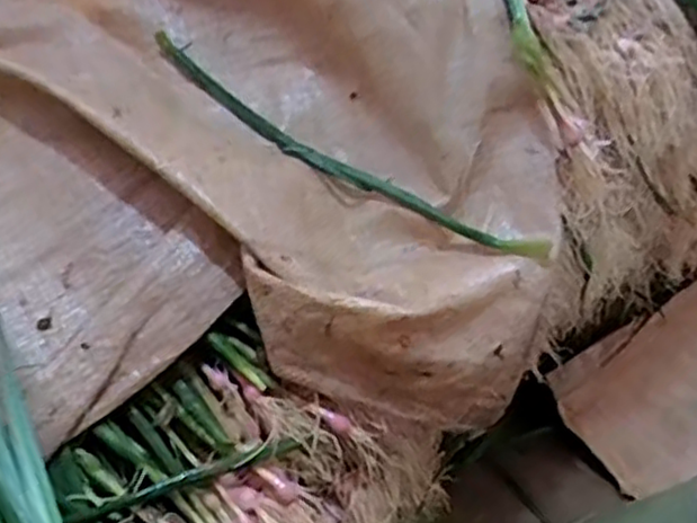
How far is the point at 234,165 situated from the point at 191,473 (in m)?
0.193

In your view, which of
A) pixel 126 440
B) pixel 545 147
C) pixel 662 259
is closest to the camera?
pixel 126 440

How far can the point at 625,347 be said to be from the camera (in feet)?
2.609

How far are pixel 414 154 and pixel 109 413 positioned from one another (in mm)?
254

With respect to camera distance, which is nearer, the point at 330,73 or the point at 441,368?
the point at 441,368

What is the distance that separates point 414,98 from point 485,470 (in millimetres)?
402

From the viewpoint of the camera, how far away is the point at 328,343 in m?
0.462

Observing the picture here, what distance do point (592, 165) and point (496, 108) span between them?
0.072 meters

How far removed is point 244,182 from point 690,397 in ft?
1.880

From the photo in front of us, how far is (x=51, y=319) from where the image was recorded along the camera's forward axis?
475 mm

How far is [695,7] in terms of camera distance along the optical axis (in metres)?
0.573

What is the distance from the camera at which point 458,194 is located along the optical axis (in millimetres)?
506

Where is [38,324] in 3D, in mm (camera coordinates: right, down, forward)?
(-192, 39, 473)

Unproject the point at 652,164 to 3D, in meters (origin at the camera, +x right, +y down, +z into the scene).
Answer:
(0.223, -0.071, 0.570)

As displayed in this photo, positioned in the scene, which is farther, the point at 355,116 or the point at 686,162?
the point at 686,162

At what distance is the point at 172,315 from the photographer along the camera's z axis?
1.575 feet

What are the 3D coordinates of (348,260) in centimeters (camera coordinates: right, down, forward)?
(0.0, 0.0, 49.8)

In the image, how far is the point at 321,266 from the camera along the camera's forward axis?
1.593 feet

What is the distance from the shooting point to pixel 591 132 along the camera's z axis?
542mm

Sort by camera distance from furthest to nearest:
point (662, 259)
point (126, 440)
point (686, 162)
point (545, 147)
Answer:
point (662, 259), point (686, 162), point (545, 147), point (126, 440)

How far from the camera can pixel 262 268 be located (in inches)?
18.32

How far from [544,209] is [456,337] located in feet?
0.345

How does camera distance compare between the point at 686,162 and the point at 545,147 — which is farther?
the point at 686,162
